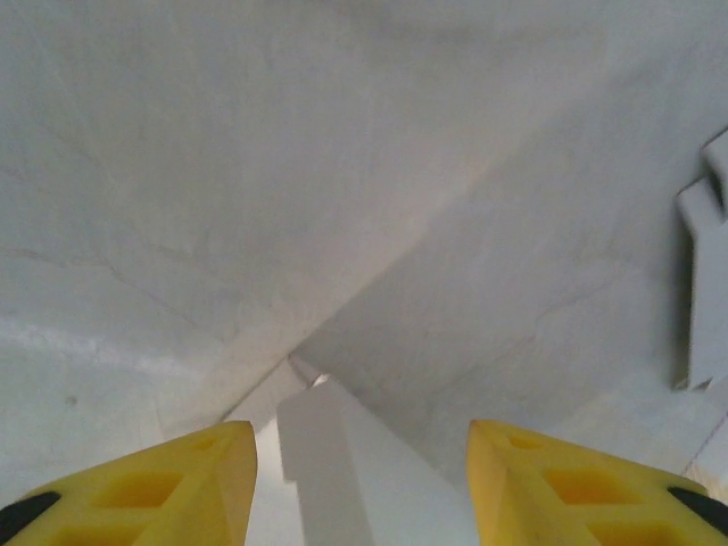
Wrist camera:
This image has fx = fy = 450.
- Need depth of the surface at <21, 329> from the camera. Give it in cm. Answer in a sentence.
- The camera is separated from the surface at <21, 329> by 15.8 cm.
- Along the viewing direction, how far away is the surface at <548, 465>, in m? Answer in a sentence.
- Looking through the camera, the surface at <548, 465> is about 0.071 m away.
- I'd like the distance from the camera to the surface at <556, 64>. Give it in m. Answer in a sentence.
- From where the picture was taken, the surface at <556, 64> is about 0.222 m away.
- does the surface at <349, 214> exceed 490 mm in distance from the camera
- no
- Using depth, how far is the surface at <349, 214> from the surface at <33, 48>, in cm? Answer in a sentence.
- The estimated distance from the surface at <33, 48> to the surface at <349, 214> is 12.3 cm.
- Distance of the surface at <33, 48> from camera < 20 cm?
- yes
